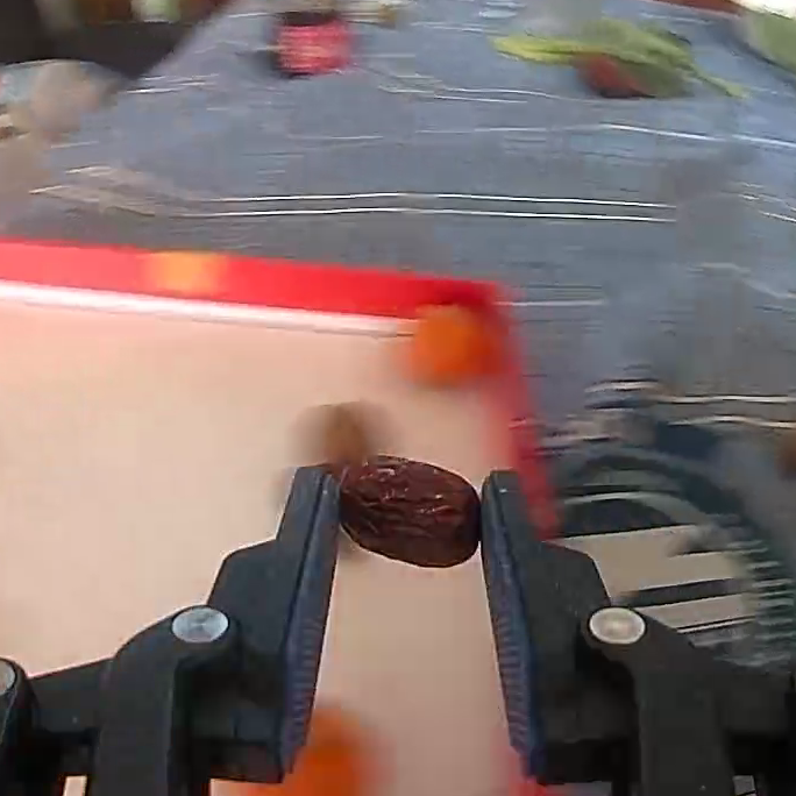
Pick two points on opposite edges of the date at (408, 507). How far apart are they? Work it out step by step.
Actual size ≈ 1.8 cm
Edges: (397, 561), (419, 462)
Size in pixels = √((419 − 397)² + (561 − 462)²) = 101 px
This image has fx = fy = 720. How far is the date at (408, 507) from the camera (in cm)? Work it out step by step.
Distance = focal length × actual size / size in pixels = 720 × 1.8 / 101 = 12.8 cm
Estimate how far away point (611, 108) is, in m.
0.45
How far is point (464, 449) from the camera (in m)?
0.23
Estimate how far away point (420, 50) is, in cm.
52.7
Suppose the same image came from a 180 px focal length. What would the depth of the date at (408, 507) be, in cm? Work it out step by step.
Distance = focal length × actual size / size in pixels = 180 × 1.8 / 101 = 3.2 cm
